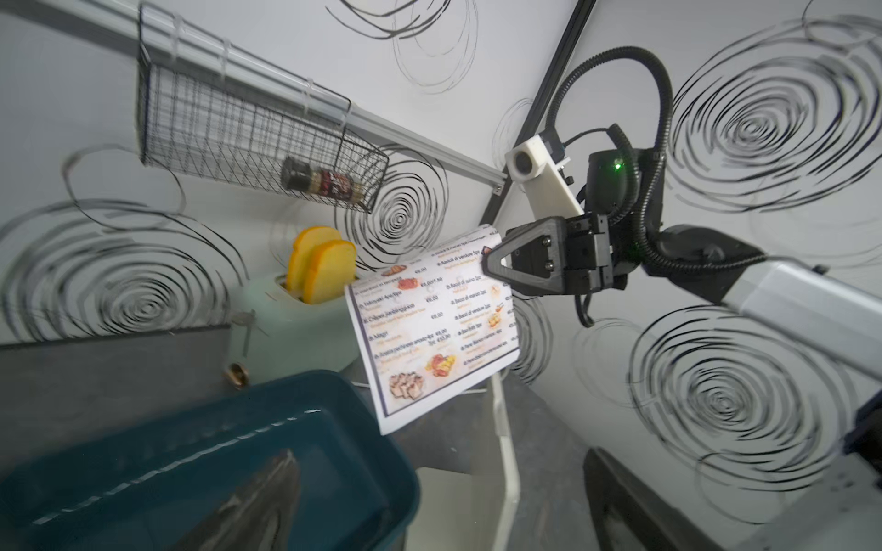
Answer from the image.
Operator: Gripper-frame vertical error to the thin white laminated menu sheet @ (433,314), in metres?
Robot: down by 0.046 m
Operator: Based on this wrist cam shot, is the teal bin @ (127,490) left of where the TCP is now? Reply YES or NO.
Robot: YES
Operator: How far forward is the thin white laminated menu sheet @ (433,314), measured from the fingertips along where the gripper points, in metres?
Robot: approx. 0.144 m
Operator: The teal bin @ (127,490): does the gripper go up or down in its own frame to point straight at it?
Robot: down
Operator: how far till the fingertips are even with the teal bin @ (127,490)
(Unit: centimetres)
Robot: approx. 13.3 cm
